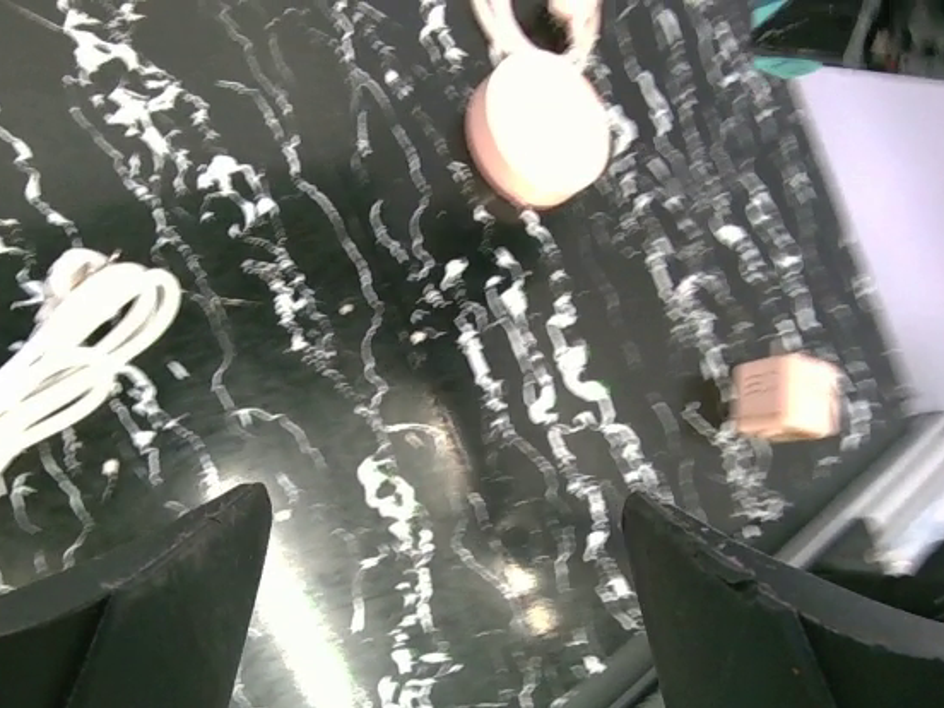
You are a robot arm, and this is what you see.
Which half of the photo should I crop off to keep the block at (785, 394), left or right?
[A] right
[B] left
B
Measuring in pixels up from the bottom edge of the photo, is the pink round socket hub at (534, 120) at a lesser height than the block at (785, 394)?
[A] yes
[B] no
B
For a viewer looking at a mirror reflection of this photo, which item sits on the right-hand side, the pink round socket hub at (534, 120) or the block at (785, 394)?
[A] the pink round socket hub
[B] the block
A
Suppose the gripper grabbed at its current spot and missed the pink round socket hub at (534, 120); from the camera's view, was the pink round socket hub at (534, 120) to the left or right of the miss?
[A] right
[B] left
A
